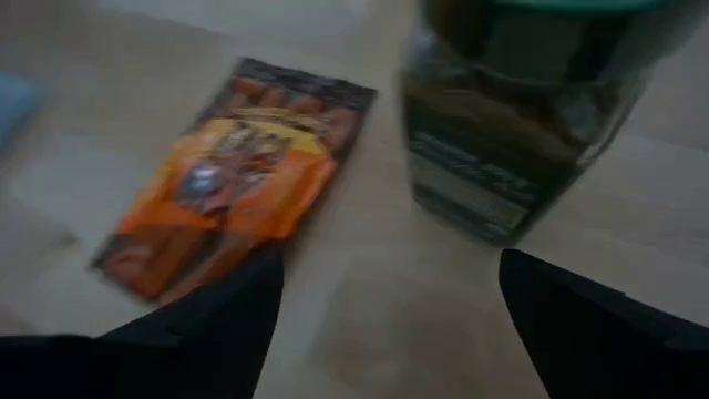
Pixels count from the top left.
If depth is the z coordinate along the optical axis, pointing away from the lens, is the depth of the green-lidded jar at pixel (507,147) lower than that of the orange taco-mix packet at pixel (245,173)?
yes
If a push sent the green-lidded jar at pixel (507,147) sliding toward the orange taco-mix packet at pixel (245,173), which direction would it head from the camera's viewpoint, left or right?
left
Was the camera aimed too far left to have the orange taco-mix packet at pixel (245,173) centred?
no
